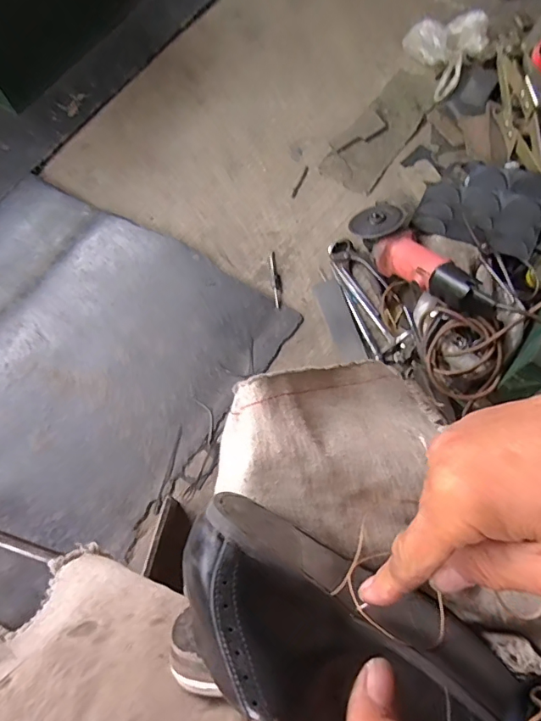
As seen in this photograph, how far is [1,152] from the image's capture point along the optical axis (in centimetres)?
89.3

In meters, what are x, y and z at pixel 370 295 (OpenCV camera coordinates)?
(0.170, -0.110, 0.810)

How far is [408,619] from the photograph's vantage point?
0.853ft

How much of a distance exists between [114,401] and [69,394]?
0.249ft

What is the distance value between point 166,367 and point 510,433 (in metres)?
0.634

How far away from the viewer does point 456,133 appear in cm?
84.6

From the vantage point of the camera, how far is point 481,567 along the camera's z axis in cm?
20.2

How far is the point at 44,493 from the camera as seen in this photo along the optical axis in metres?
0.702

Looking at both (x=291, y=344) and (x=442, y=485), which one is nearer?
(x=442, y=485)

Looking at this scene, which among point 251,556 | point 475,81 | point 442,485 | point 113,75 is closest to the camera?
point 442,485

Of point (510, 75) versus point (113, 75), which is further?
point (113, 75)

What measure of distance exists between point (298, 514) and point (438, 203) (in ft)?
2.184

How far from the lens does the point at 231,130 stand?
2.973ft

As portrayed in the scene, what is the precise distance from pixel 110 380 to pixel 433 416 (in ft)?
1.850

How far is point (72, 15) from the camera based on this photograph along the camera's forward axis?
0.939 metres

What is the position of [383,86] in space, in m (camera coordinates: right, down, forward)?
(0.215, -0.519, 0.909)

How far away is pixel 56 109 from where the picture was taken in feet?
3.041

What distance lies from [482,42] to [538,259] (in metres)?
0.396

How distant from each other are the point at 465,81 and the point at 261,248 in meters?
0.481

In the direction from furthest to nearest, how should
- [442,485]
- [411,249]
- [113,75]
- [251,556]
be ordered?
1. [113,75]
2. [411,249]
3. [251,556]
4. [442,485]

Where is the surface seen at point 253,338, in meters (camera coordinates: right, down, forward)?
(-0.029, -0.037, 0.791)

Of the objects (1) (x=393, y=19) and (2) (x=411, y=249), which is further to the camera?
(1) (x=393, y=19)

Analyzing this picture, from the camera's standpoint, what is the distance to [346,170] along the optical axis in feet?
2.898
